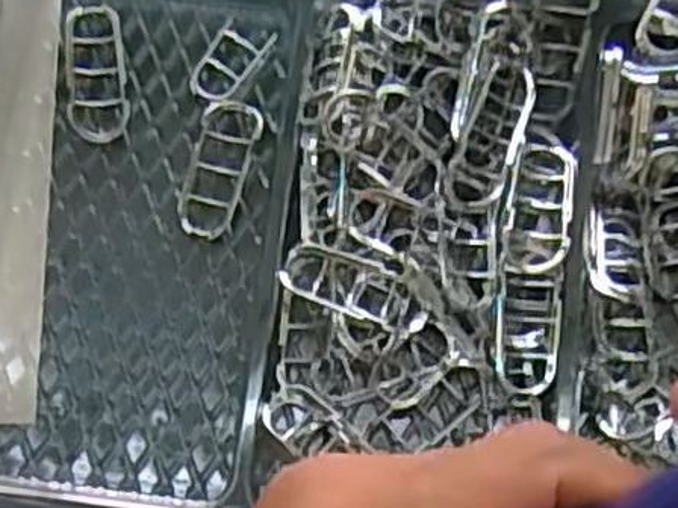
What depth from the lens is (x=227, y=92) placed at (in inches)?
15.34

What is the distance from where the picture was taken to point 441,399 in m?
0.366

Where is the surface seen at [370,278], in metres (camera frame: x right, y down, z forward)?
(0.011, 0.009, 0.362)

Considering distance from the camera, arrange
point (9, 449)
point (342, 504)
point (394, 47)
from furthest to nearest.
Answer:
point (394, 47) → point (9, 449) → point (342, 504)

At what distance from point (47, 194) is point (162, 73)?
6.3cm

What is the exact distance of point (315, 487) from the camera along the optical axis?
0.214 meters

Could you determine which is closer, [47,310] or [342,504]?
[342,504]

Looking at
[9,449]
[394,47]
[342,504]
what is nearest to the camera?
[342,504]

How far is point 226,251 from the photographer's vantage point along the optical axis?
37.5 cm

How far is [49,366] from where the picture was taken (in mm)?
361

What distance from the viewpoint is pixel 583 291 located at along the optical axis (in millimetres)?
356

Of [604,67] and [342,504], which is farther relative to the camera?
[604,67]

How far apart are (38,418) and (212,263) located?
0.084 m

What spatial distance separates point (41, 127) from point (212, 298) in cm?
9.2

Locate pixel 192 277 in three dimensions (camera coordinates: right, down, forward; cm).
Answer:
(-5.4, 0.9, 37.3)

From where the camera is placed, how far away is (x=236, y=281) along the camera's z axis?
0.373 m

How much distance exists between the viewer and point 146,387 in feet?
1.183

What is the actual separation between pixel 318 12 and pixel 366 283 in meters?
0.103

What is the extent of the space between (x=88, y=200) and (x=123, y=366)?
2.53 inches

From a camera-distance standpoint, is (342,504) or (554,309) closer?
(342,504)

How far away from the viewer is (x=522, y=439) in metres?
0.215

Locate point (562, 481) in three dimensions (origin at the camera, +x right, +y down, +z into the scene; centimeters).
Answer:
(4.6, 4.7, 21.0)
